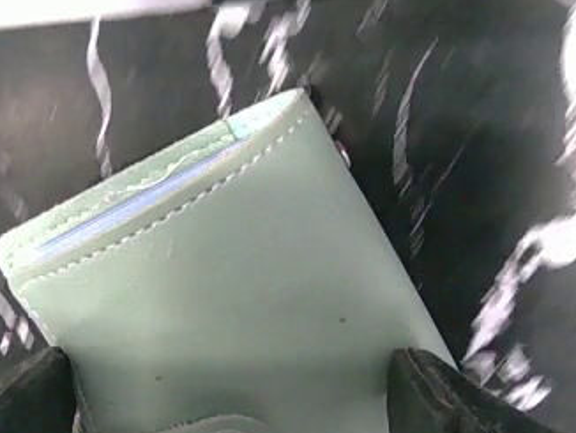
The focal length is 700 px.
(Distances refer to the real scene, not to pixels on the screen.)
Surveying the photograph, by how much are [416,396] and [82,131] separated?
0.092 m

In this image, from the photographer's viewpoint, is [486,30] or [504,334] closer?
[486,30]

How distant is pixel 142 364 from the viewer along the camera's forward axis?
13.4 cm

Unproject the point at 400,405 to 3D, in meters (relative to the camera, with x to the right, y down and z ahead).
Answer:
(0.022, 0.037, 0.133)

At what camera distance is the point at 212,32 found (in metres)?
0.140

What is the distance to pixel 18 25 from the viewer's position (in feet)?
0.487

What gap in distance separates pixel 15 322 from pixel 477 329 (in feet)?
0.390

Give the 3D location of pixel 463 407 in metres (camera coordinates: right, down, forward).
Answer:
(0.026, 0.029, 0.103)

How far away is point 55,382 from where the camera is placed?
126mm

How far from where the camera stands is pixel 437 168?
14.1 cm

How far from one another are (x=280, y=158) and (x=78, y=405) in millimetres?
66

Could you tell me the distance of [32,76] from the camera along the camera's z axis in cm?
15.3

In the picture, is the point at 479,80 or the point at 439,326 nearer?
the point at 479,80

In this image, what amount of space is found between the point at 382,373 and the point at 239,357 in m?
0.030

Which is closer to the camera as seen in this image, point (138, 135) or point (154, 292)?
point (154, 292)

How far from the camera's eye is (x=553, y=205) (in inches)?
5.47

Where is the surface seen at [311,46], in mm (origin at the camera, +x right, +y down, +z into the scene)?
(5, -32, 137)

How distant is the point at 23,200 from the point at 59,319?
45 millimetres

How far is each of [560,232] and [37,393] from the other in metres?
0.104

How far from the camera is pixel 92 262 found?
0.129m

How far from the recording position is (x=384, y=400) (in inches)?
5.67
